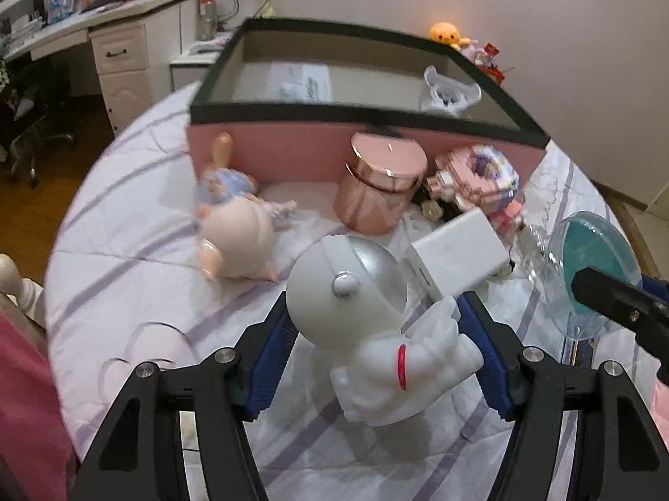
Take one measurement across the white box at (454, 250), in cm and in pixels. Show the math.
Real span: about 3.9 cm
Opposite edges: (441, 226), (475, 286)
Span in the image = sqrt((475 - 441)^2 + (286 - 226)^2) = 69 px
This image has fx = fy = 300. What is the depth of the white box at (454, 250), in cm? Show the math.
Depth = focal length * real span / span in the image = 300 * 3.9 / 69 = 17.0 cm
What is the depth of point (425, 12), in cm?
109.5
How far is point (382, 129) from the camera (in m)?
0.17
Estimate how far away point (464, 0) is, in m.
1.04
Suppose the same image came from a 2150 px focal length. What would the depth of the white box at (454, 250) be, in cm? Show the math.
Depth = focal length * real span / span in the image = 2150 * 3.9 / 69 = 121.5 cm
